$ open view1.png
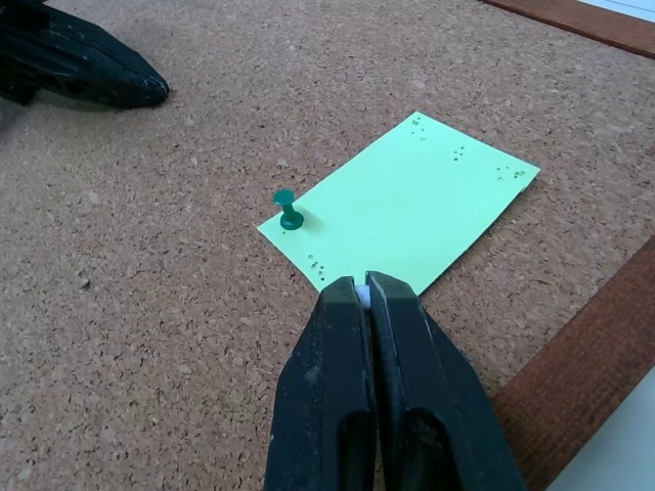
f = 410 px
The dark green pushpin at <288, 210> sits 13 cm from the camera.
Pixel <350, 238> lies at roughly 12 cm from the camera.
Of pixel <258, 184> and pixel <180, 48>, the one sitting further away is pixel <180, 48>.
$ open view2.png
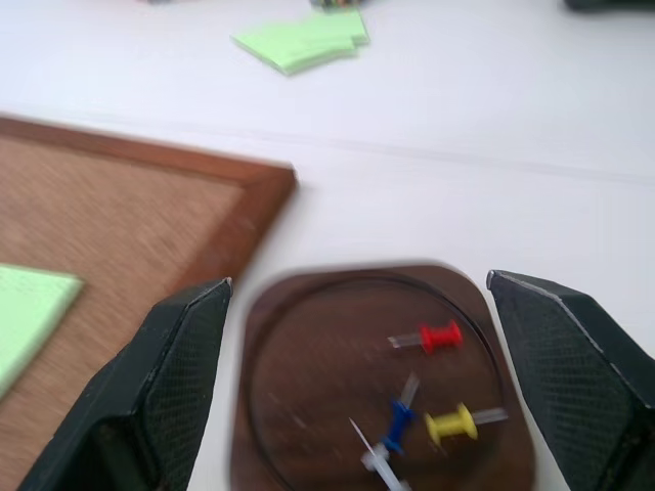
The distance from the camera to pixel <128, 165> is 23 cm.
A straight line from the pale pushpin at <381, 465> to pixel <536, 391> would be 6 cm long.
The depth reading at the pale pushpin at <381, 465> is 12 cm.
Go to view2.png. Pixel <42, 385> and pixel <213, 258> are 8 cm apart.
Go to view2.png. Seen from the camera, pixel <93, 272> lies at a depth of 18 cm.
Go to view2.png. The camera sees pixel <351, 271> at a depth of 17 cm.
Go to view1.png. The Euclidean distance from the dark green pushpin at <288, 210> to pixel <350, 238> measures 2 cm.
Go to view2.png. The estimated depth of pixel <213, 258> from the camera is 17 cm.
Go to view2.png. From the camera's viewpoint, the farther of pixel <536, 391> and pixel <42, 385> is pixel <42, 385>.
